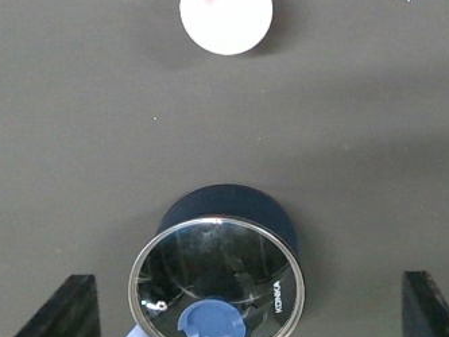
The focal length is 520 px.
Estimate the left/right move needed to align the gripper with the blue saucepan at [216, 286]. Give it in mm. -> 57 millimetres left
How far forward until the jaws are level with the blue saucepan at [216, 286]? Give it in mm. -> 331 millimetres
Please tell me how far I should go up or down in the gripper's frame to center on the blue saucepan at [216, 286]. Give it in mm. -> 139 millimetres down
